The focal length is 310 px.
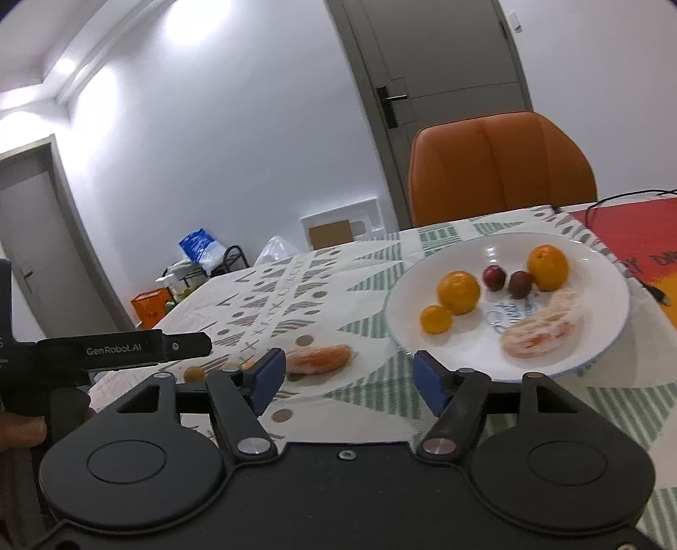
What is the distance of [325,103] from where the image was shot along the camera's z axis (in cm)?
148.9

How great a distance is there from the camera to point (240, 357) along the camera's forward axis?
311 millimetres

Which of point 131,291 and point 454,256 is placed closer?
point 454,256

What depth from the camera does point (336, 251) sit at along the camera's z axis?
52.6 centimetres

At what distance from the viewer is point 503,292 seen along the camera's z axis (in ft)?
0.898

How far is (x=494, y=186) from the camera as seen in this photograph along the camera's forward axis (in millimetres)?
682

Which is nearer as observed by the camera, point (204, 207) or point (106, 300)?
point (204, 207)

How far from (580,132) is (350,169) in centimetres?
118.0

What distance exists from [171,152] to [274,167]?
77.0 centimetres

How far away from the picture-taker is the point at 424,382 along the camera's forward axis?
0.110 metres

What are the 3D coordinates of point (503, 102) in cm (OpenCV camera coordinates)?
(80.8, -91.7, 130.4)

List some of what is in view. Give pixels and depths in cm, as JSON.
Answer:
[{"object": "white plate", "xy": [605, 338], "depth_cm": 14.8}, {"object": "peeled segment", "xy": [317, 359], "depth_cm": 26.1}]

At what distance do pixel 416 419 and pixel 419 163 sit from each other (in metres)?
0.598

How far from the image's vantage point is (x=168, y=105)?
5.180ft

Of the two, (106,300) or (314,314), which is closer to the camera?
(314,314)

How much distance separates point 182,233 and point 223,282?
1.725m

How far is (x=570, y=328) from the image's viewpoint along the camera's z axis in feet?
0.599

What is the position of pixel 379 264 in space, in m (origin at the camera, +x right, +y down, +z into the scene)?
(0.043, -0.020, 0.424)
